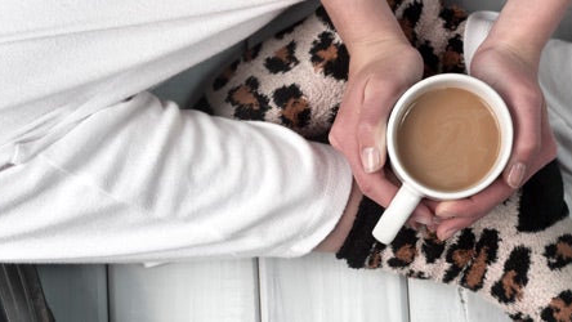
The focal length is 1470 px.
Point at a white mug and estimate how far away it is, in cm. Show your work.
Pixel: (407, 179)
Endpoints: (378, 240), (485, 83)
Apparent span = √((485 − 378)² + (240 − 83)²) = 190 px
Real span ≈ 12.0 cm
Depth = focal length × real span / apparent span = 1470 × 12.0 / 190 = 92.8 cm
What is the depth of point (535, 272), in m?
1.130
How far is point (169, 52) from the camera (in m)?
1.058
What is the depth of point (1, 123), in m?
1.009
